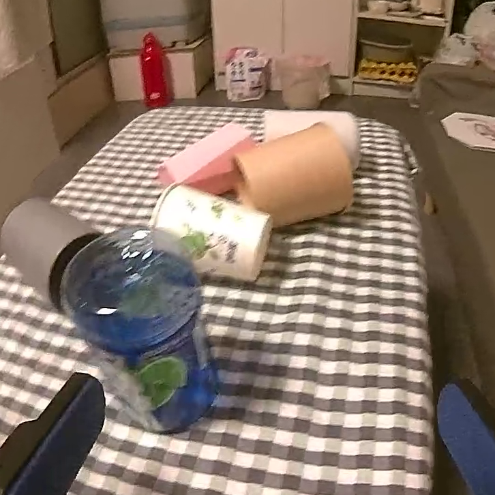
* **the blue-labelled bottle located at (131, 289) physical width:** 5.3 cm
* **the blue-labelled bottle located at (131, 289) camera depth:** 18.9 cm
